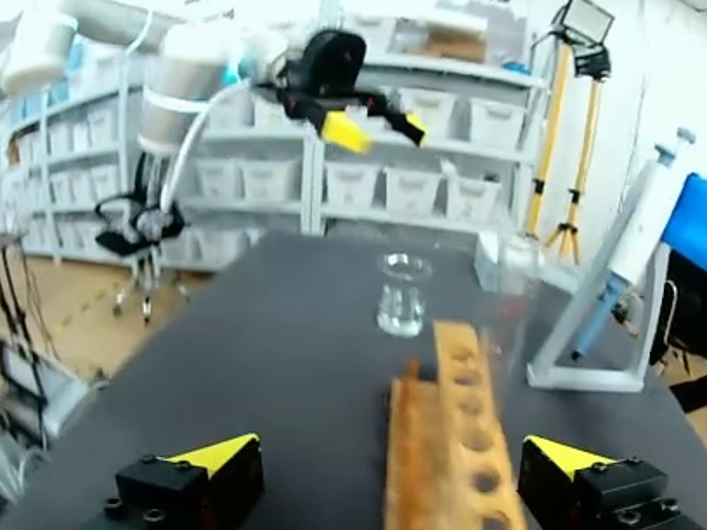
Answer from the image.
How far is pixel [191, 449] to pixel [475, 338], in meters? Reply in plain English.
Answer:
They're about 0.268 metres apart.
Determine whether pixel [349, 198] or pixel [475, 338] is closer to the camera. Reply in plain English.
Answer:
Pixel [475, 338], I think.
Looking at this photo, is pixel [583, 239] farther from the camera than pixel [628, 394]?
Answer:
Yep
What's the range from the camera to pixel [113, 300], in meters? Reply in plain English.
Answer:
It's roughly 2.034 metres from the lens.
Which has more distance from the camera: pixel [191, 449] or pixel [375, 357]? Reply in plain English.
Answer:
Pixel [375, 357] is the more distant one.
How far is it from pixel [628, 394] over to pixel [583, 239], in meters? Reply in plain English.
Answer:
Close to 2.280 metres.
